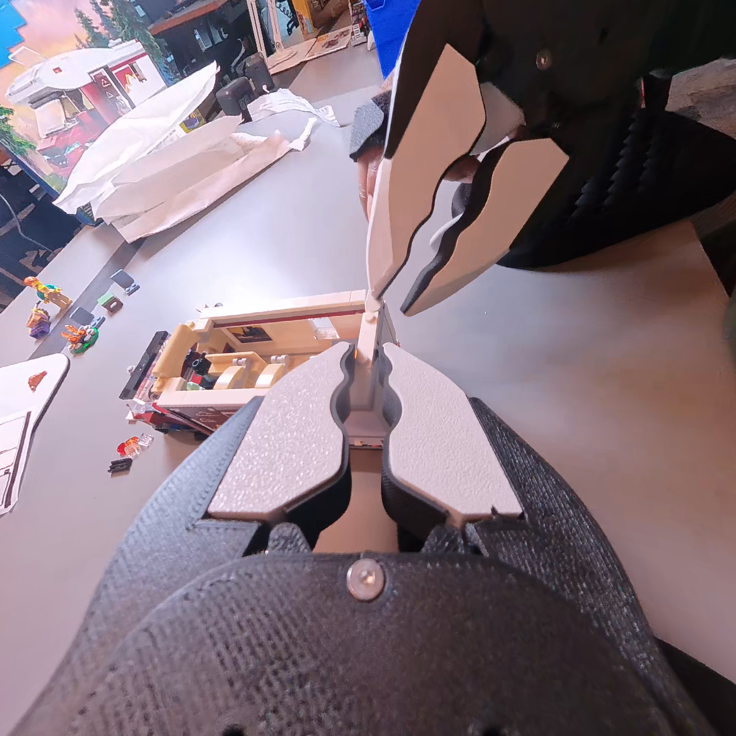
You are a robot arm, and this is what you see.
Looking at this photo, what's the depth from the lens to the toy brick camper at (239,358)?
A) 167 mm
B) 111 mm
A) 167 mm
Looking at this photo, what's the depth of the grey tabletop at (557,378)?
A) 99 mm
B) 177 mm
B) 177 mm
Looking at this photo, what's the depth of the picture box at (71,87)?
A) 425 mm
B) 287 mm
A) 425 mm
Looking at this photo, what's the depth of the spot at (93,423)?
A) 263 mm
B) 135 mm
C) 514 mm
A) 263 mm
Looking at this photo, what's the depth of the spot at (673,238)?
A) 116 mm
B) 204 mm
B) 204 mm
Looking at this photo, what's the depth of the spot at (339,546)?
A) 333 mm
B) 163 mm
B) 163 mm
